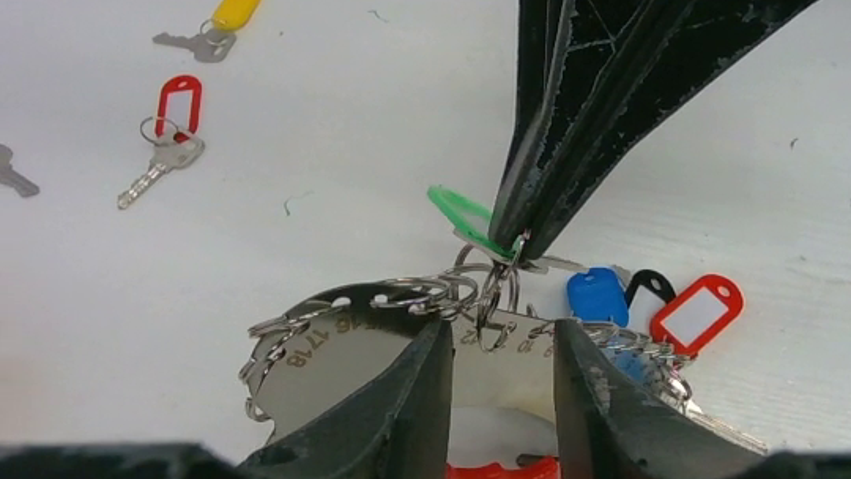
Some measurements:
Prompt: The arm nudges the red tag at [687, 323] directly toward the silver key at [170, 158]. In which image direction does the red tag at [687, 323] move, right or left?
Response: Left.

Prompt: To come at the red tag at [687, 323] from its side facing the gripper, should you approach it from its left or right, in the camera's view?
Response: Left.

